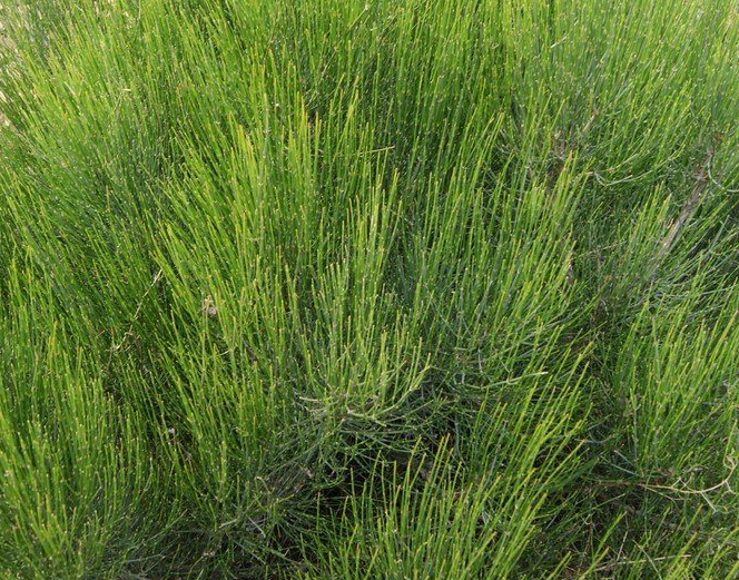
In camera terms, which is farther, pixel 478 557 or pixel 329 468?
pixel 329 468

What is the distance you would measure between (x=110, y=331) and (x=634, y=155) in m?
1.04

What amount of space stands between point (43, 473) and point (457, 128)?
3.57ft

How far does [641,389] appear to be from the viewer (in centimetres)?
153

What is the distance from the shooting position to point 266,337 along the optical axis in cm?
146

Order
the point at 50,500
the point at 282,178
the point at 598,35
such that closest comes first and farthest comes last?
the point at 50,500 → the point at 282,178 → the point at 598,35

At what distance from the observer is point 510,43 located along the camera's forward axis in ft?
6.09

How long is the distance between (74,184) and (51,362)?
48 cm

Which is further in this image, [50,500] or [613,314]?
[613,314]

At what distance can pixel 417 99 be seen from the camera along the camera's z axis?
5.86 ft

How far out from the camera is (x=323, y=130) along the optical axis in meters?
1.82

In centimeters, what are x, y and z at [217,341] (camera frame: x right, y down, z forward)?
(-26, 9, 152)

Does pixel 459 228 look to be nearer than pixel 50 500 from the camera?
No

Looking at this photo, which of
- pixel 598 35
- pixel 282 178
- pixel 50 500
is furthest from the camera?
pixel 598 35

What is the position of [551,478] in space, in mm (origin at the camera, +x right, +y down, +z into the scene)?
(277, 285, 1366)

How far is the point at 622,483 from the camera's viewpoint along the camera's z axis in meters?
1.52

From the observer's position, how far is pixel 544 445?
1547 mm

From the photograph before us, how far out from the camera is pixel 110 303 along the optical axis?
5.27ft

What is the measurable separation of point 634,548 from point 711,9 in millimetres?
1194

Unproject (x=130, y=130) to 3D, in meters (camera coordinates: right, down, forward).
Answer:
(-0.47, -0.31, 1.76)

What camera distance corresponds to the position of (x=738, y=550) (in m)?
1.40

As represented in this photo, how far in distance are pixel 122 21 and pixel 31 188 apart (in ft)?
2.04

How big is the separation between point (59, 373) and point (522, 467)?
0.71 m
